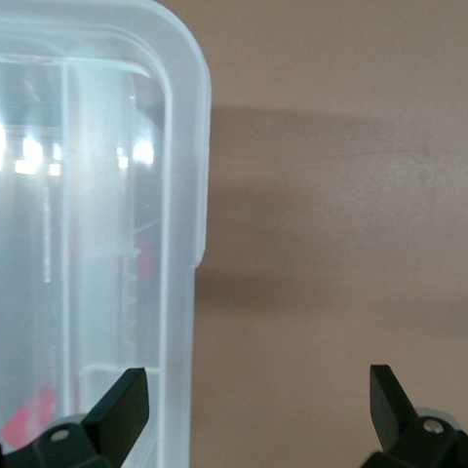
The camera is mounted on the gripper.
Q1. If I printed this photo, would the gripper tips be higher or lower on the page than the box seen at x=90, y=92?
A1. lower

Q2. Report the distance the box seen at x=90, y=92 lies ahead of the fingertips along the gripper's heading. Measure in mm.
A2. 130 millimetres

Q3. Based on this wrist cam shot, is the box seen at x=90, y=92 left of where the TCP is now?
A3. yes

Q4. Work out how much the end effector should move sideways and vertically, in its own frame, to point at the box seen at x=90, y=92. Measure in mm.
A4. left by 130 millimetres and up by 151 millimetres

